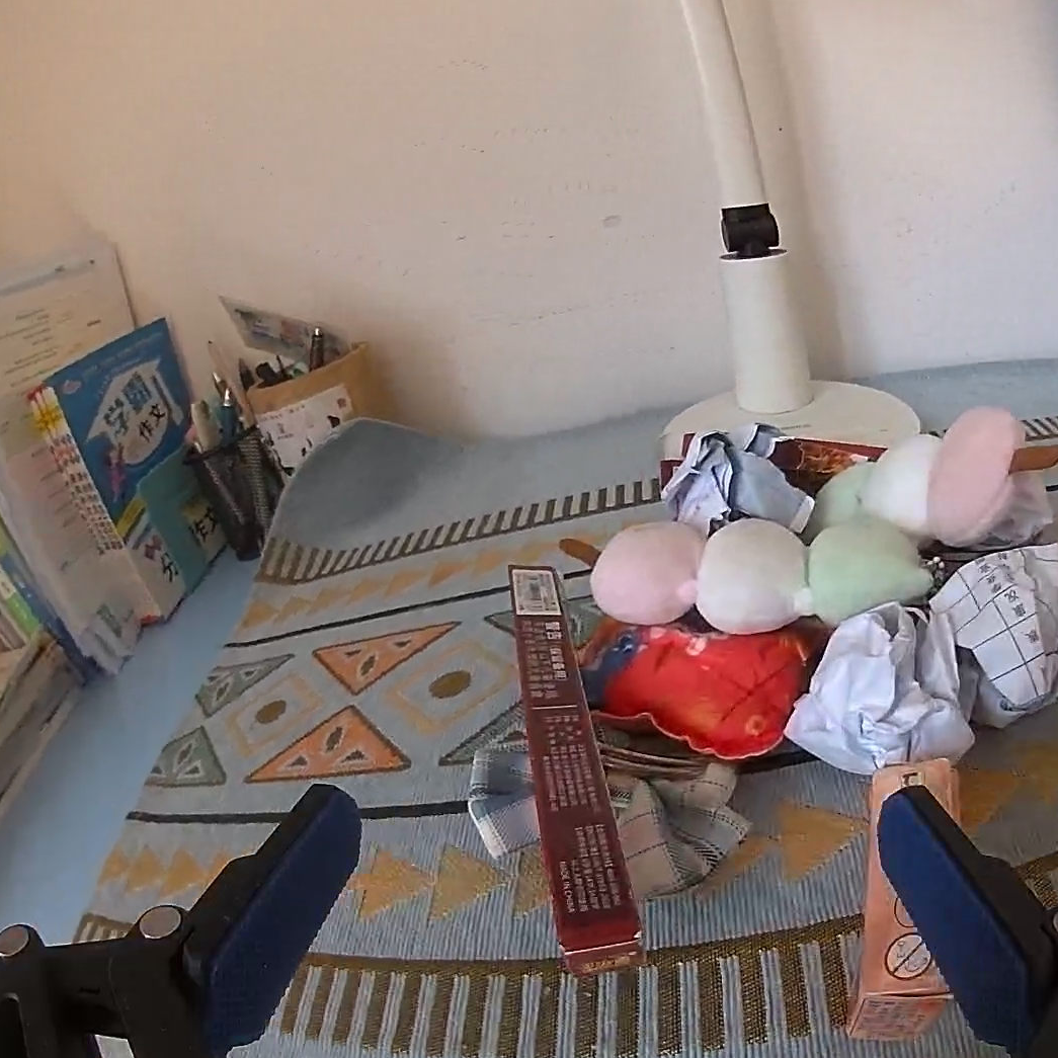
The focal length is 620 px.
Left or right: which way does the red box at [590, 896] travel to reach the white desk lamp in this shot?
right

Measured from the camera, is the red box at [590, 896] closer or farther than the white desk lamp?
closer

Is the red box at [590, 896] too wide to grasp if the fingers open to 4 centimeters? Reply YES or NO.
NO

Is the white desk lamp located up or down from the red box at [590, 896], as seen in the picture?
up

